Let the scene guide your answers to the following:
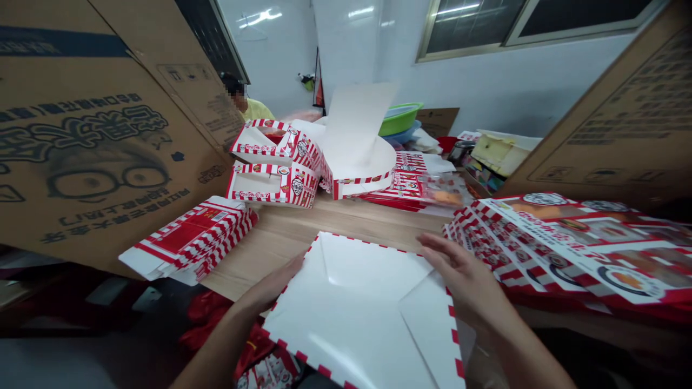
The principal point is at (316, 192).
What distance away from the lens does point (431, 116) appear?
5.290 feet

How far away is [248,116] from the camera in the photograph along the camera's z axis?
55.41 inches

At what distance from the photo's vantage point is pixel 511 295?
264mm

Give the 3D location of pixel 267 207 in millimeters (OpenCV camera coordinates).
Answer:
(-189, 74, 652)

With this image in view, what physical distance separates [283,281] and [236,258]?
278 mm

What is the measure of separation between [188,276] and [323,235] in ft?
1.205

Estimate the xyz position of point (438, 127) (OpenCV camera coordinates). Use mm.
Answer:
(1205, -860, 1686)

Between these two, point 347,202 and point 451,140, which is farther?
point 451,140

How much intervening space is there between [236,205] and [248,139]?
0.280 meters

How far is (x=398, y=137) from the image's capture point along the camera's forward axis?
2.623 feet

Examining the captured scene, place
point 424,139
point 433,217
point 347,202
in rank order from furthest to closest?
point 424,139 > point 347,202 > point 433,217

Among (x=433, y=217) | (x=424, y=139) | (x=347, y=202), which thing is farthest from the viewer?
(x=424, y=139)

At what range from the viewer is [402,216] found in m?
0.531

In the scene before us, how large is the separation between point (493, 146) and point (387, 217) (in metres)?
0.375

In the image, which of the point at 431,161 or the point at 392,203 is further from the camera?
the point at 431,161

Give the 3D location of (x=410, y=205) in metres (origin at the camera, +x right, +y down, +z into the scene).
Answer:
(0.300, 0.052, 0.550)

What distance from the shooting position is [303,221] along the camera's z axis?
55.9cm

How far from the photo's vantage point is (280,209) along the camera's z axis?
0.632 m

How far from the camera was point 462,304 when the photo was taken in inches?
7.78

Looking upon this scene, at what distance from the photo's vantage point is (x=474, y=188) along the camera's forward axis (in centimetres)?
58.2

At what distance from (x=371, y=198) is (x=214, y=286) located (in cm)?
54.3

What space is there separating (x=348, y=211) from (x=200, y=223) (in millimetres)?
432
